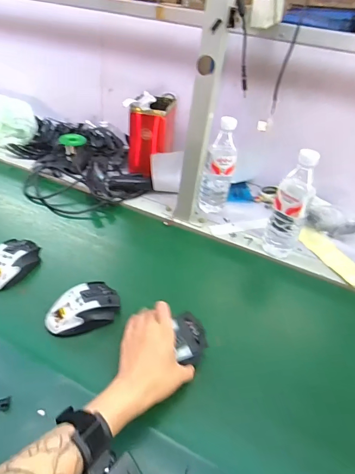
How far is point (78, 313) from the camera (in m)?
0.531
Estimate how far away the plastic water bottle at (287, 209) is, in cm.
68.0
